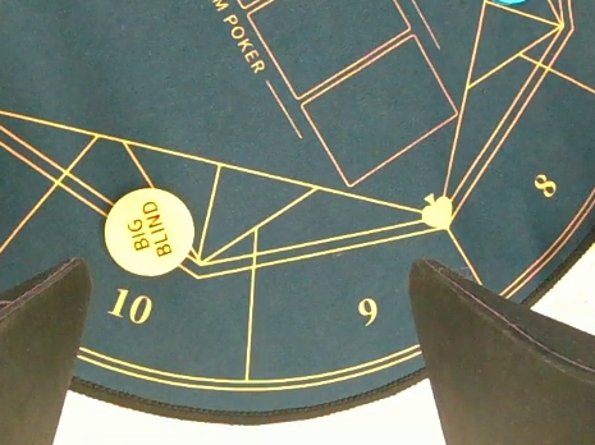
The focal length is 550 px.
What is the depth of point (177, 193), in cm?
32.6
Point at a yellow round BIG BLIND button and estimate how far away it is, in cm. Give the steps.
Location: (150, 220)
Edges: (105, 232), (193, 232)
Size in the image = 193 - 105 = 88 px
Real size ≈ 5.0 cm
Distance = focal length × real size / size in the image = 550 × 5.0 / 88 = 31.2 cm
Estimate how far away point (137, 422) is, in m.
0.327
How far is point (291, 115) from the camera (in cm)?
33.7
